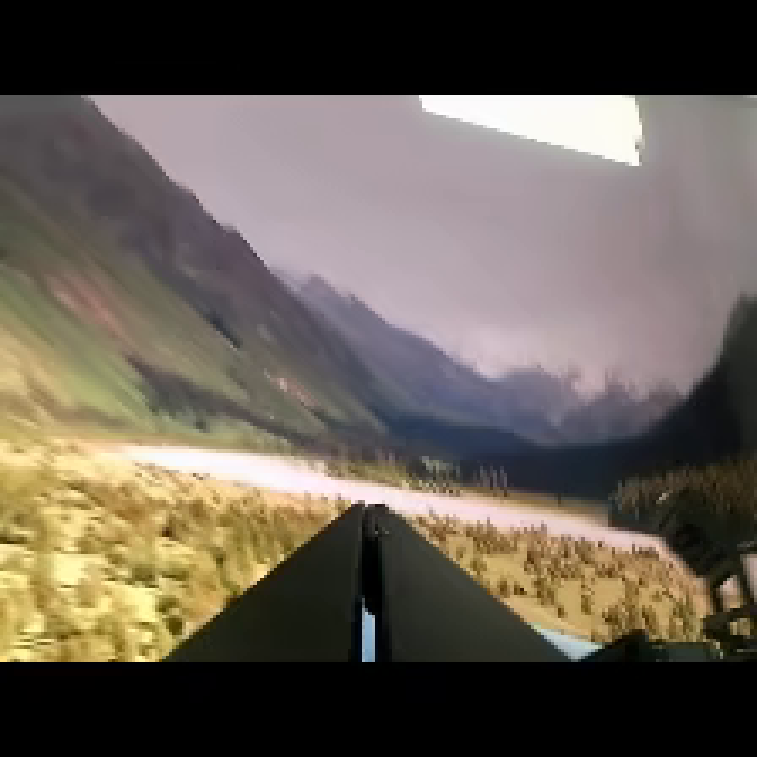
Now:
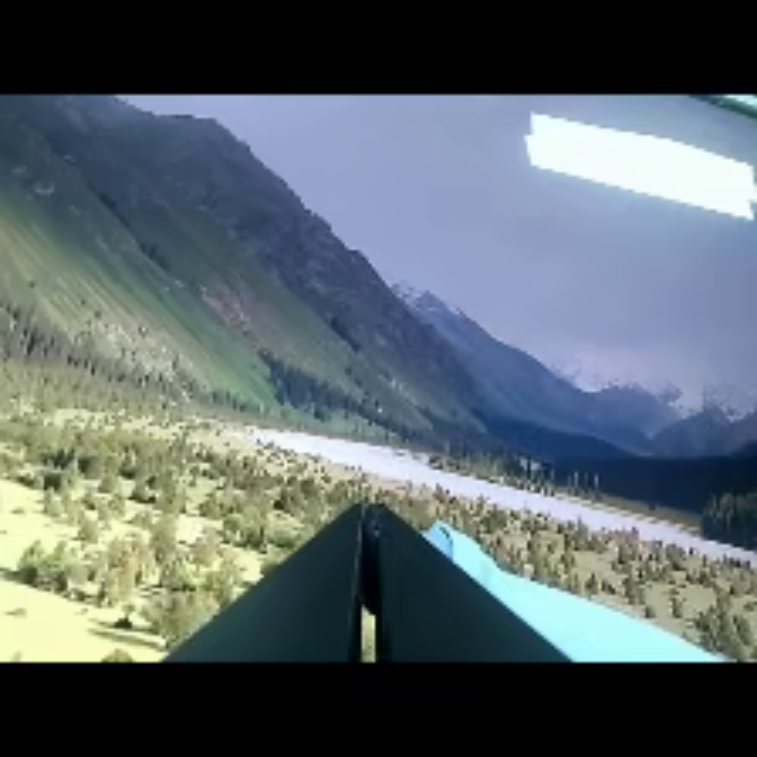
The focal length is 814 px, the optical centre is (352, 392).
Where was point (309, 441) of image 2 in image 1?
[192, 456]
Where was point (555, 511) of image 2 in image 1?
[463, 514]
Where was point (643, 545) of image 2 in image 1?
[552, 542]
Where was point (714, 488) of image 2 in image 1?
[620, 474]
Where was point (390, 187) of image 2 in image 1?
[269, 157]
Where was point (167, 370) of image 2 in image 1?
[17, 384]
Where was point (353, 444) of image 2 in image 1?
[241, 456]
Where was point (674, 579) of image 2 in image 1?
[583, 574]
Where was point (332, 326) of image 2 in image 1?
[210, 319]
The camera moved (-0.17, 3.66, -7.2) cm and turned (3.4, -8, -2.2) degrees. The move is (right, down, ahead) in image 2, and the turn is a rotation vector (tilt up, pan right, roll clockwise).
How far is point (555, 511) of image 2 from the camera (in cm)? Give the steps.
In image 1: (463, 514)
Lens distortion: small
Corrected for the turn = (463, 514) rotated by (-3.4, 8, 2.2) degrees = (578, 575)
Disparity in y = 575 - 511 = 64 px
Pixels from centre = 575 - 392 = 183 px
Depth = (focal length × move down - pixels from centre × move ahead) / disparity = (814 × 3.66 - 183 × (-7.2)) / 64 = (2979.24 - (-1317.6)) / 64 = 4296.84 / 64 = 67.1 cm
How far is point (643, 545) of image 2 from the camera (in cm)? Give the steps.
In image 1: (552, 542)
Lens distortion: small
Corrected for the turn = (552, 542) rotated by (-3.4, 8, 2.2) degrees = (674, 611)
Disparity in y = 611 - 545 = 66 px
Pixels from centre = 611 - 392 = 219 px
Depth = (focal length × move down - pixels from centre × move ahead) / disparity = (814 × 3.66 - 219 × (-7.2)) / 66 = (2979.24 - (-1576.8)) / 66 = 4556.04 / 66 = 69.0 cm
